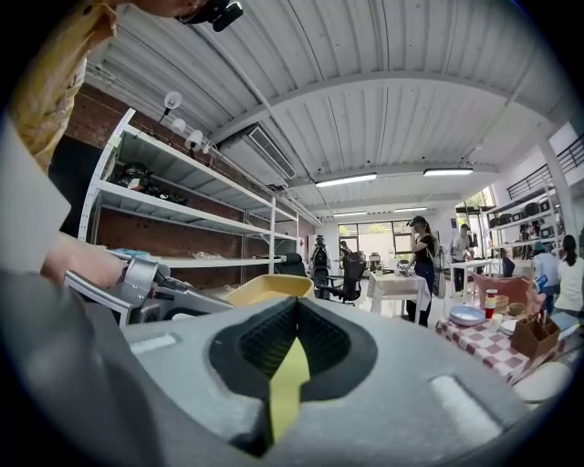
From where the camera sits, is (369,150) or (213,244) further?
(369,150)

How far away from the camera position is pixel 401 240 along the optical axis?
515.2cm

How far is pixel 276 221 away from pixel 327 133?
215.4cm

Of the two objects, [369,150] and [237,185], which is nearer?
[237,185]

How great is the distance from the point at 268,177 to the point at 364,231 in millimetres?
4833

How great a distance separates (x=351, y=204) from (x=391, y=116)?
3512 millimetres

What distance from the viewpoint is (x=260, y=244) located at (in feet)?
9.620

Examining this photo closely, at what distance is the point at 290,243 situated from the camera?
10.551ft

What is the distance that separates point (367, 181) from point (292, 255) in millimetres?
2958

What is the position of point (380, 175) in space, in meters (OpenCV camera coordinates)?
(1.897, -1.199, 2.657)

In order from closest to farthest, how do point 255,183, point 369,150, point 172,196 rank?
point 172,196 < point 369,150 < point 255,183

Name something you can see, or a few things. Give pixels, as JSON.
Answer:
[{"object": "container", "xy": [260, 289]}]

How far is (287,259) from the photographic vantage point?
6.531 feet

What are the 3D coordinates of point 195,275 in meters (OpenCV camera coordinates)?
(-1.338, 0.616, 1.600)

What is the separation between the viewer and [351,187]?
3.811 m

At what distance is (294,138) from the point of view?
2.118m

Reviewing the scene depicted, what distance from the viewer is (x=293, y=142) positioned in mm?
2074

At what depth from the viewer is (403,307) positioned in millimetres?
1804
